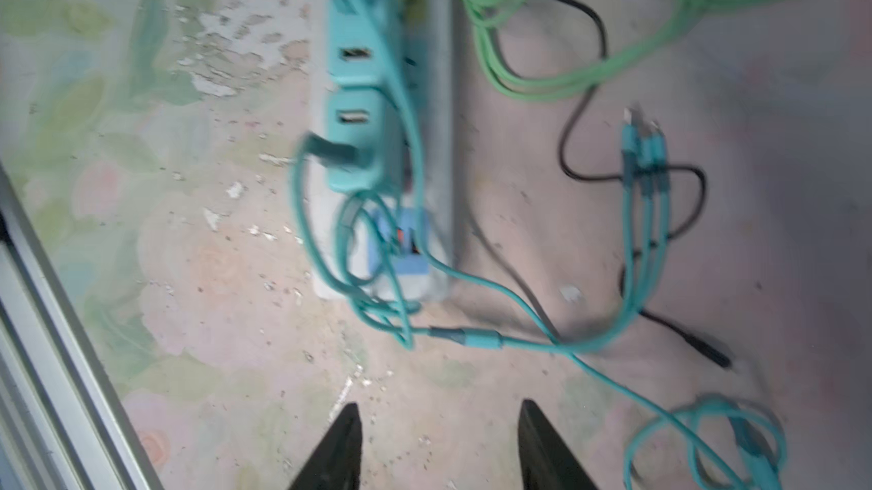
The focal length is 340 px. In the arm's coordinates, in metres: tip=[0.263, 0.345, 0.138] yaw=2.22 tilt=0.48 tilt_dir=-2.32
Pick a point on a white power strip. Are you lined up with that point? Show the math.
White power strip: pixel (319, 206)
Where the gripper would land: (449, 310)
Gap right in the image ~ -0.083 m
Gap up in the image ~ 0.062 m
Image right, in the arm's axes = (cos(yaw), sin(yaw)) = (cos(2.22), sin(2.22)) = (-0.605, 0.797)
Image up, in the arm's axes = (-sin(yaw), cos(yaw)) = (-0.797, -0.605)
Move = gap right * image right + gap up * image up = -0.083 * (-0.605, 0.797) + 0.062 * (-0.797, -0.605) = (0.001, -0.104) m
Target = tip + move = (0.263, 0.345) + (0.001, -0.104) = (0.264, 0.241) m
Distance to move = sqrt(0.001**2 + (-0.104)**2) = 0.104 m
Lined up (within 0.02 m)? 0.104 >= 0.02, so no
